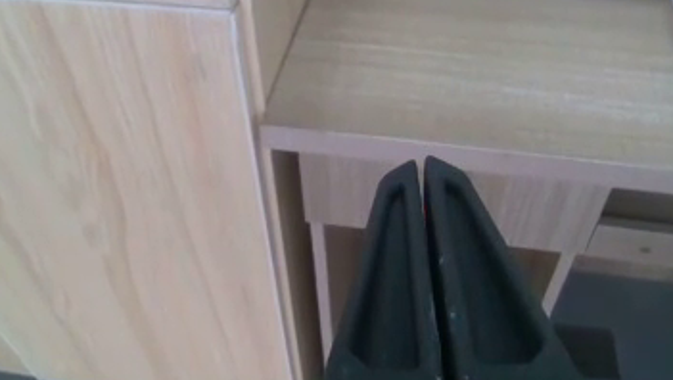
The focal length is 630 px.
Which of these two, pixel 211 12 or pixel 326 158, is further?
pixel 326 158

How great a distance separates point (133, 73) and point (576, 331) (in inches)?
36.31

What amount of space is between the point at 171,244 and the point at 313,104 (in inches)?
9.45

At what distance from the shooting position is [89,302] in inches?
31.37

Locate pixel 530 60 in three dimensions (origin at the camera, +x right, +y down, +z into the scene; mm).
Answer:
(191, -126, 610)

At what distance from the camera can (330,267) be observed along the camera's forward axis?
2.425 ft

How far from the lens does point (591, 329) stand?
112.3 centimetres

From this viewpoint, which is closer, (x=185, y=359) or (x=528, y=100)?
(x=528, y=100)

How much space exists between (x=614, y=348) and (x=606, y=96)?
2.247ft

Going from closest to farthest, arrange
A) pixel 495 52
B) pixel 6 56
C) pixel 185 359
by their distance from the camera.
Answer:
pixel 6 56
pixel 495 52
pixel 185 359

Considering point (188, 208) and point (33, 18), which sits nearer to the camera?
point (33, 18)

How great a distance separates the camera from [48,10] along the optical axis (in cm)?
49.5

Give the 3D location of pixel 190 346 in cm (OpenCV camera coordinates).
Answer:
(-19.5, 21.2, 84.8)

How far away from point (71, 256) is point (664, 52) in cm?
67.6

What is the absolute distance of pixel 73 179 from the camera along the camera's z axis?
0.633 meters

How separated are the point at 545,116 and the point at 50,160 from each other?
0.470 m

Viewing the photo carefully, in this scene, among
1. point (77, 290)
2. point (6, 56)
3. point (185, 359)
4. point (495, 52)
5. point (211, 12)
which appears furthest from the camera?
point (185, 359)

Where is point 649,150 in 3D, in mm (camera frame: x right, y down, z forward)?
(271, -34, 533)

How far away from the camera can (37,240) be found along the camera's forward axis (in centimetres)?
71.8

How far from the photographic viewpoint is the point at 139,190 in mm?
633

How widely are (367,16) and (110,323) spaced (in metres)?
0.515

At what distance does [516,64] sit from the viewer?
60.6 centimetres

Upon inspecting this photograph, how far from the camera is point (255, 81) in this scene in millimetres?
542
